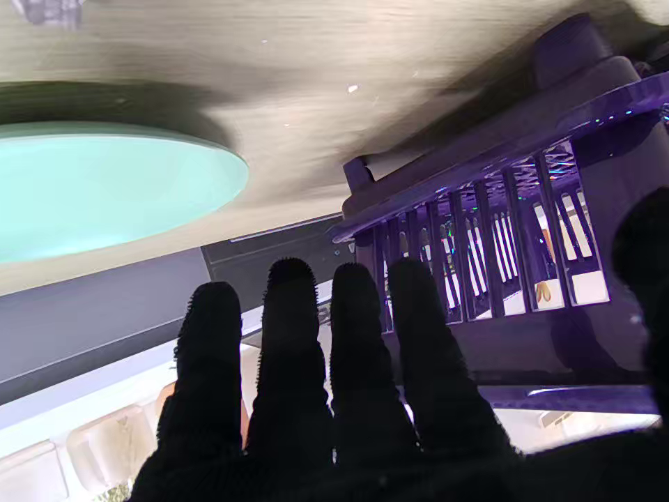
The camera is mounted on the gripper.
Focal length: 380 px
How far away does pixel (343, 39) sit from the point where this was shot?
16.4 centimetres

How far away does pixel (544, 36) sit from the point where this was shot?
21.6 centimetres

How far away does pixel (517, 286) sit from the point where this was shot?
21.9 centimetres

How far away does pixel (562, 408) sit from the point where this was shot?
18.0 centimetres

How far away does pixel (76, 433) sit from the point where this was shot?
45.9 centimetres

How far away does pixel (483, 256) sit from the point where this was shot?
24.3 centimetres

